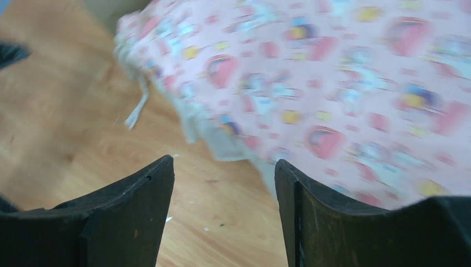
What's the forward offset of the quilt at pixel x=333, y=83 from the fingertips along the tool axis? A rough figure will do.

0.11 metres.

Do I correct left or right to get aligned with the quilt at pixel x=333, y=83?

Right.

